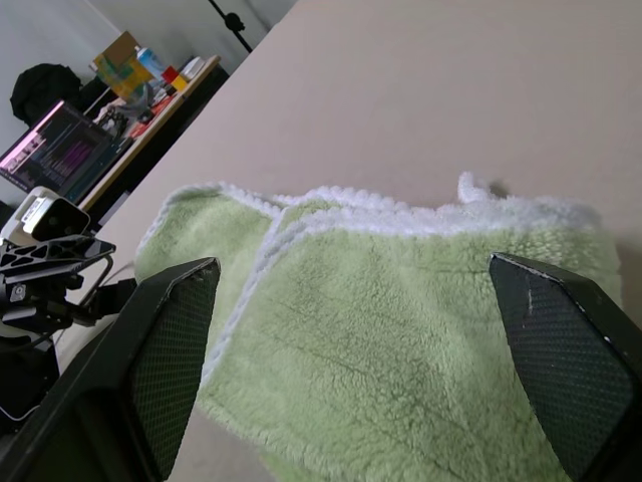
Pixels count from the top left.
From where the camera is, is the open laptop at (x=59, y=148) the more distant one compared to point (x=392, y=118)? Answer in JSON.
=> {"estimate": true}
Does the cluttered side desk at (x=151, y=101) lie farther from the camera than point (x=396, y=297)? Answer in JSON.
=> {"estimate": true}
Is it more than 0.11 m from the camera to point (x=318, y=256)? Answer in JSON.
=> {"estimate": true}
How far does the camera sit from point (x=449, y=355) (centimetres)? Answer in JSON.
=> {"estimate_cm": 11.0}
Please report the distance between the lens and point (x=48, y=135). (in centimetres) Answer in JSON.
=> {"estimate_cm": 111.8}
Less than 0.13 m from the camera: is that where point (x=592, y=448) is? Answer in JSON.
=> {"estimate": true}
